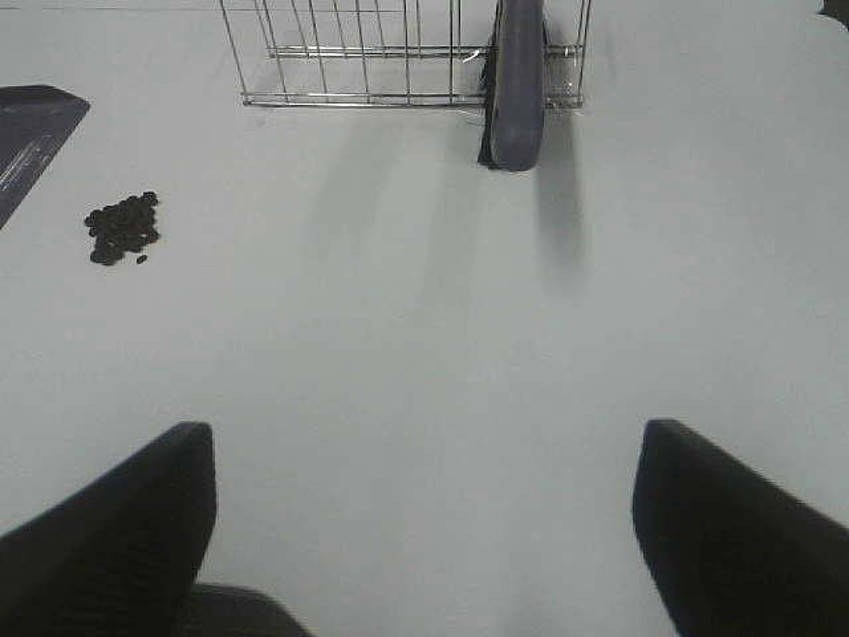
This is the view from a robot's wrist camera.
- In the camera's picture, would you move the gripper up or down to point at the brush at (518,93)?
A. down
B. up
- B
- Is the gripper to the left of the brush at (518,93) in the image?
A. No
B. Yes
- B
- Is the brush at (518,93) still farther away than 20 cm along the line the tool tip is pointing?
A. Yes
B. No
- A
